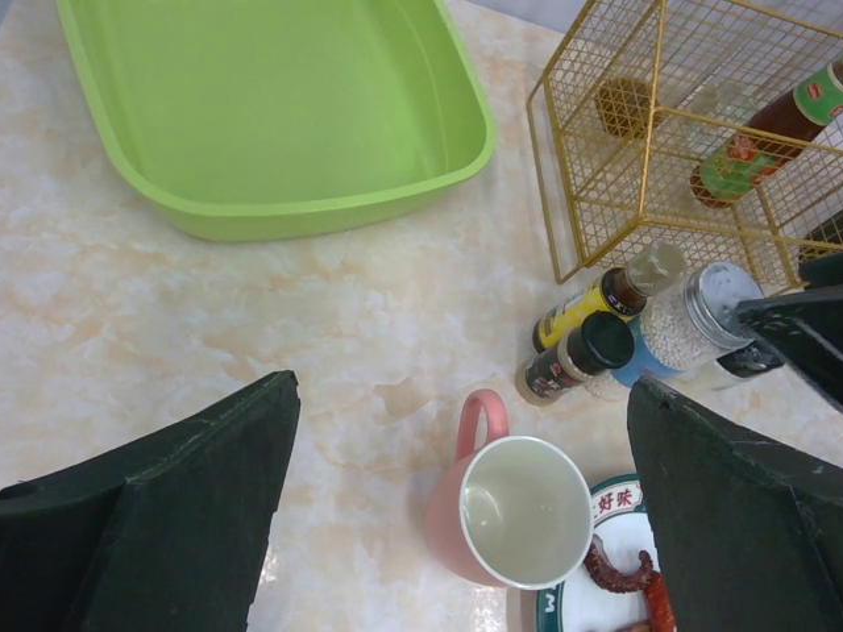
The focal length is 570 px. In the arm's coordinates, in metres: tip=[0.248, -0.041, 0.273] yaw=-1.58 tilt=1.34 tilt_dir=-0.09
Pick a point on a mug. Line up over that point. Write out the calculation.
Mug: at (507, 516)
Spot straight below the gripper: (321, 512)
Error right in the picture ≈ 0.122 m
Error up in the picture ≈ 0.001 m
Picture right, in the arm's axes = (cos(yaw), sin(yaw)) = (cos(-1.58), sin(-1.58)) = (-0.009, -1.000)
Picture up, in the arm's axes = (-sin(yaw), cos(yaw)) = (1.000, -0.009)
Move = error right × picture right + error up × picture up = 0.122 × (-0.009, -1.000) + 0.001 × (1.000, -0.009) = (0.000, -0.122) m
Goal = tip + move = (0.248, -0.041) + (0.000, -0.122) = (0.248, -0.163) m
Distance to move = √(0.000² + (-0.122)²) = 0.122 m
Lined up before moving (within 0.02 m)? 0.122 ≥ 0.02, so no
